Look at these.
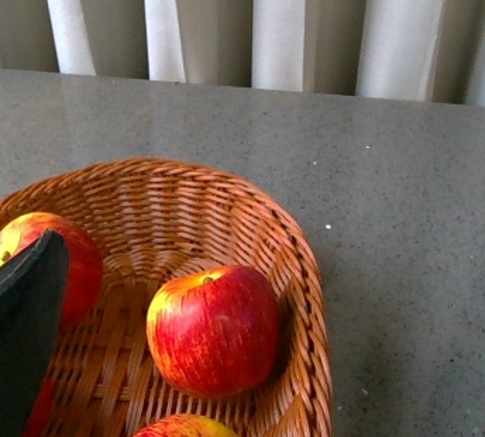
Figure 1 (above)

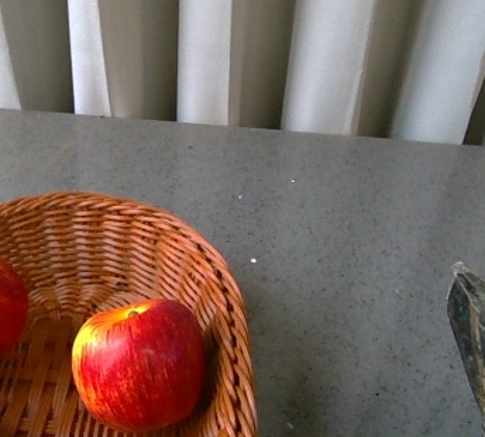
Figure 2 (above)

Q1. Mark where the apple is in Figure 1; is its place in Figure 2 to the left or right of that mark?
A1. left

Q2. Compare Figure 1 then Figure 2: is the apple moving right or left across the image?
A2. left

